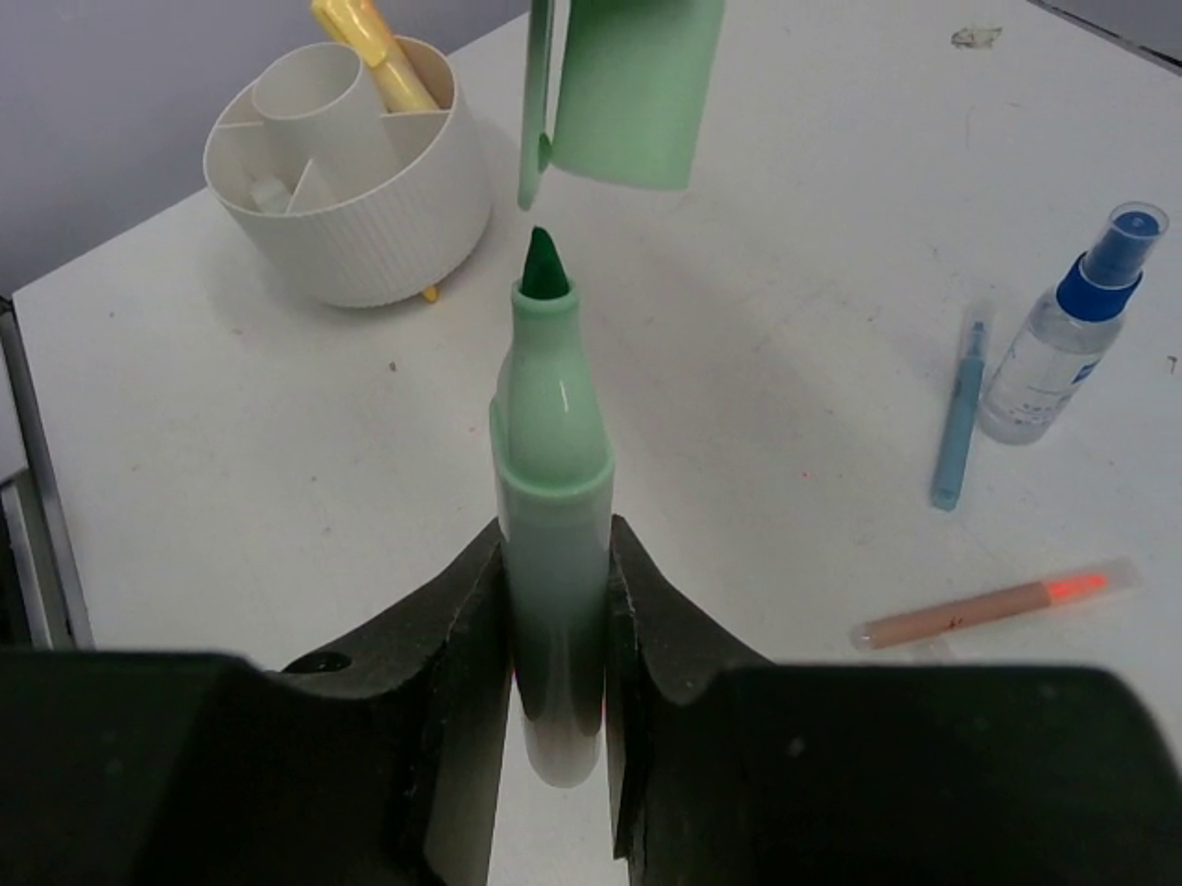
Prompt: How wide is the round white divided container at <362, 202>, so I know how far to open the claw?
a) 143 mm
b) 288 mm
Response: a

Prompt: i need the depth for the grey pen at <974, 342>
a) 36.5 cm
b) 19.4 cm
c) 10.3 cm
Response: a

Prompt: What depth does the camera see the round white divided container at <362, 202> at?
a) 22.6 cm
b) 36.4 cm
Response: b

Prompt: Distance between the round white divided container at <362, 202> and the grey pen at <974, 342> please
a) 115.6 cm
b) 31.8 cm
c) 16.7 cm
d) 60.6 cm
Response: b

